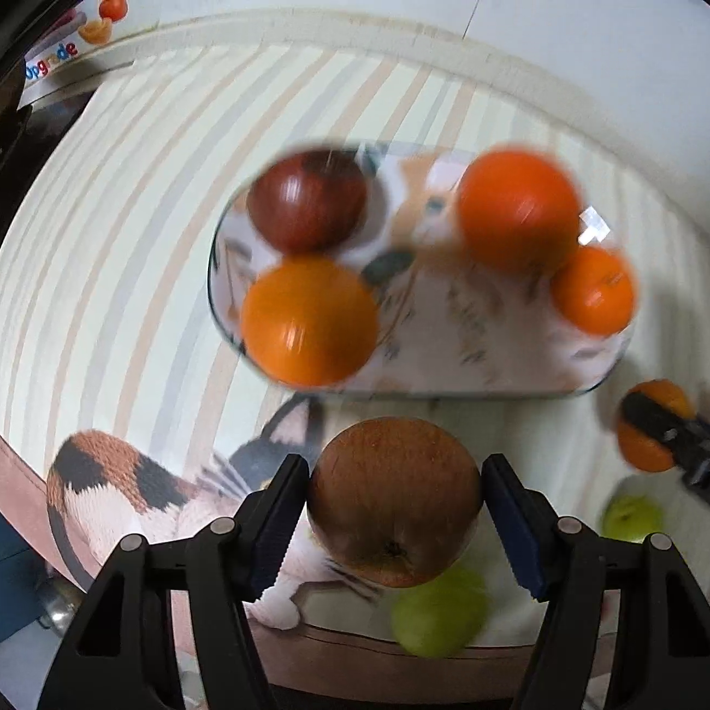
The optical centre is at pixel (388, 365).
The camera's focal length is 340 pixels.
Operator: Can you work out the 3D position of the brownish-red apple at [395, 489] relative to the camera? Please use x right, y down, z forward and give the numbers in centimeters.
Robot: (0.1, 3.3, 8.9)
